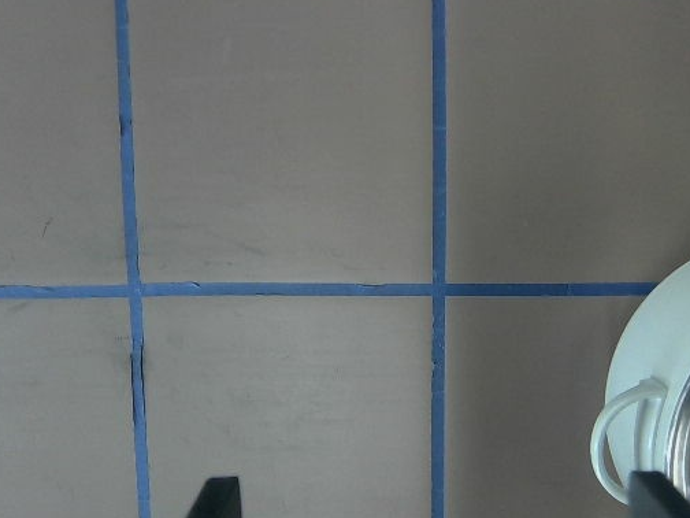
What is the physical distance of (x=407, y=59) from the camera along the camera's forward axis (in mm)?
463

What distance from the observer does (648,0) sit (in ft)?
1.433

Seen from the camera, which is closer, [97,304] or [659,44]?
[659,44]

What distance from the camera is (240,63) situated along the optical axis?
1.575 feet

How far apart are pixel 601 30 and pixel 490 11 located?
0.080 meters

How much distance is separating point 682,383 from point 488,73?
0.250 m

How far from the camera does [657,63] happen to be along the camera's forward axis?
1.445 feet

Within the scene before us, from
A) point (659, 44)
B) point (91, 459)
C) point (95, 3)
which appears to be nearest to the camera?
point (659, 44)

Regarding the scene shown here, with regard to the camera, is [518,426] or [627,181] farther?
[518,426]

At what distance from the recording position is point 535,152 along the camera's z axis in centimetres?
45.8

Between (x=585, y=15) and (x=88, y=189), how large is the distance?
15.59 inches

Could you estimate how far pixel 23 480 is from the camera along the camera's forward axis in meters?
0.541

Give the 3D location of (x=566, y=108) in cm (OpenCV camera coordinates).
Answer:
(16.1, -10.9, 45.2)

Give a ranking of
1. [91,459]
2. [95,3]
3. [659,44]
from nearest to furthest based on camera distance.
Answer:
[659,44]
[95,3]
[91,459]

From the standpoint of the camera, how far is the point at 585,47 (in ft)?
1.463

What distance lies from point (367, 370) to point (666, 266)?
23.7 centimetres

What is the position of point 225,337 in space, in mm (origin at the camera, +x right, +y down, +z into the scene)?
(-94, 62, 505)

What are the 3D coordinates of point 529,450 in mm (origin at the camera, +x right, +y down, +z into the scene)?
(142, 148, 482)

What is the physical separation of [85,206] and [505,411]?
0.364 m

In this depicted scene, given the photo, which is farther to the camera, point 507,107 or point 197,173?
point 197,173

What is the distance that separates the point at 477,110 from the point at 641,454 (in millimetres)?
256

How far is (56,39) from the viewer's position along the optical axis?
497mm

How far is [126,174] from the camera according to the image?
50.1 cm
